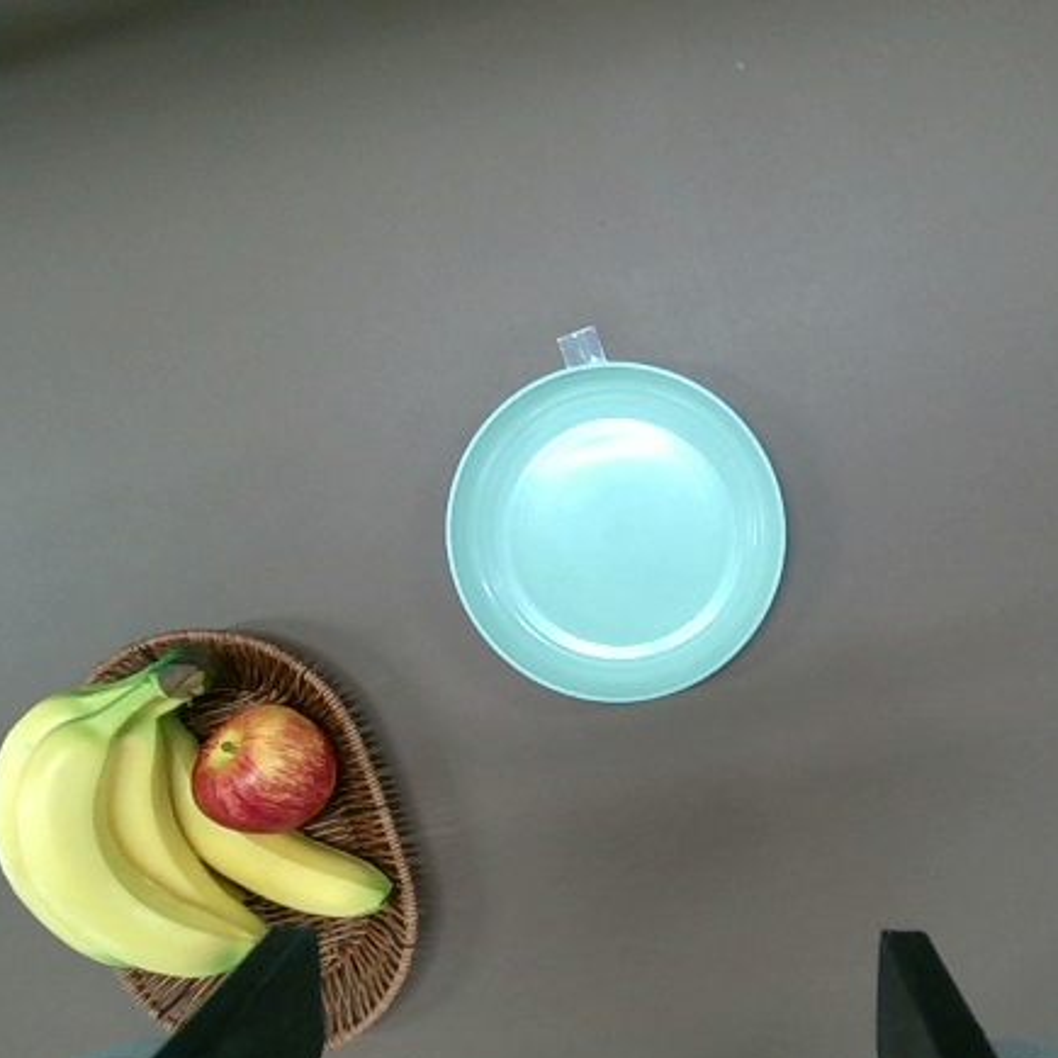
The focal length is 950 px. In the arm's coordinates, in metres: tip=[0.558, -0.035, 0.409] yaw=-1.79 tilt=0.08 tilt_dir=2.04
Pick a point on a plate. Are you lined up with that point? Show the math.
Plate: pixel (618, 533)
Where the gripper would land: (689, 601)
Offset right in the image: about -0.042 m
Offset up in the image: about 0.041 m
Image right, in the arm's axes = (cos(yaw), sin(yaw)) = (cos(-1.79), sin(-1.79)) = (-0.217, -0.976)
Image up, in the arm's axes = (-sin(yaw), cos(yaw)) = (0.976, -0.217)
Move = offset right * image right + offset up * image up = -0.042 * (-0.217, -0.976) + 0.041 * (0.976, -0.217) = (0.049, 0.032) m
Goal = tip + move = (0.558, -0.035) + (0.049, 0.032) = (0.607, -0.003) m
Length of the move = sqrt(0.049^2 + 0.032^2) = 0.059 m
Lined up (within 0.02 m)? 0.059 >= 0.02, so no
